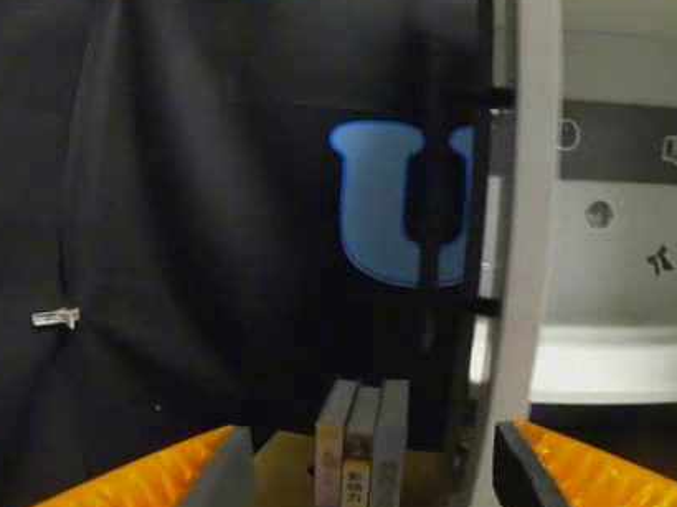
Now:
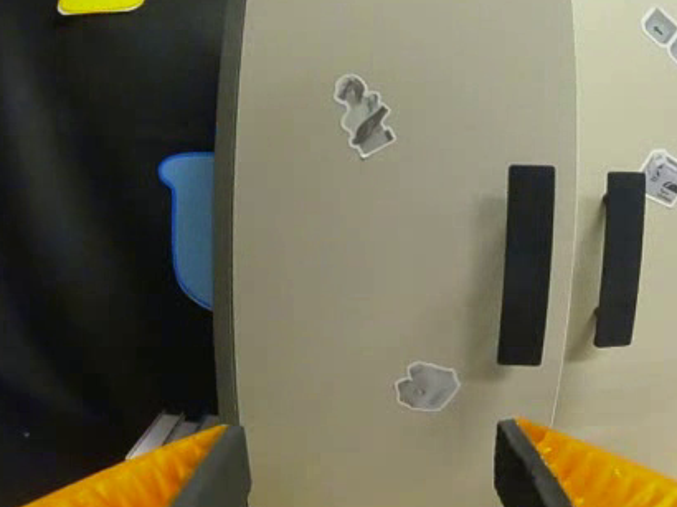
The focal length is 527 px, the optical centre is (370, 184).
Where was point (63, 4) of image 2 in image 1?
out of view
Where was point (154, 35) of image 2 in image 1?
[318, 9]
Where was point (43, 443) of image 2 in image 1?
[175, 417]
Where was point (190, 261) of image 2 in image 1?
[361, 231]
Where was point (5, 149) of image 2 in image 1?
[164, 117]
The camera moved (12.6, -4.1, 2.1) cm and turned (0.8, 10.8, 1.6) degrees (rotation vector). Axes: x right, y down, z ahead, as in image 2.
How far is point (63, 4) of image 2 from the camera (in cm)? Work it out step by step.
Same point in image 1: out of view, so can't triangulate
Depth by eye ≈ 83.8 cm
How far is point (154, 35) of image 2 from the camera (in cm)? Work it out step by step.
Same point in image 1: (318, 9)
Lens distortion: too large to triangulate
Depth by eye ≈ 88.2 cm
